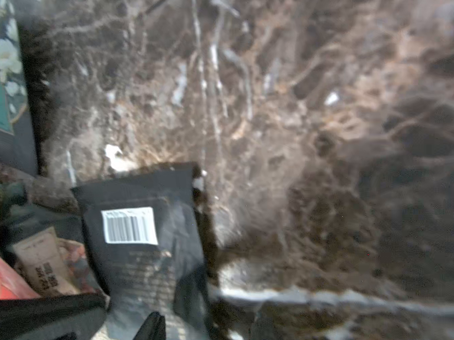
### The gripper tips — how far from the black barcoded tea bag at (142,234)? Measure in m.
0.047 metres

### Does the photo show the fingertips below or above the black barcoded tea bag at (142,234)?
below

